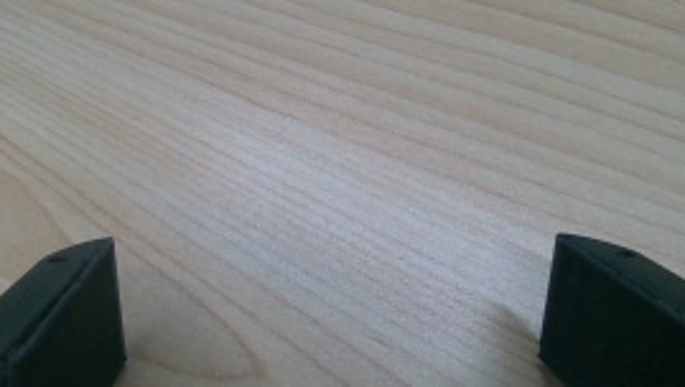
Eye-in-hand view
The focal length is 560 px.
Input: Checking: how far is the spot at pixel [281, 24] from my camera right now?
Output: 5.8 inches.
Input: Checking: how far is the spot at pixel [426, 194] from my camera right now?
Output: 4.6 inches.
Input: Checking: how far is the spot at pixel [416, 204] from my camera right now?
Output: 4.6 inches.
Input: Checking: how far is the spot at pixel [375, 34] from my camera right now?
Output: 5.8 inches.
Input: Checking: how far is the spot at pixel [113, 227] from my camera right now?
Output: 4.2 inches.
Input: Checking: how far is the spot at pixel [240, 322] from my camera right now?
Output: 3.9 inches.
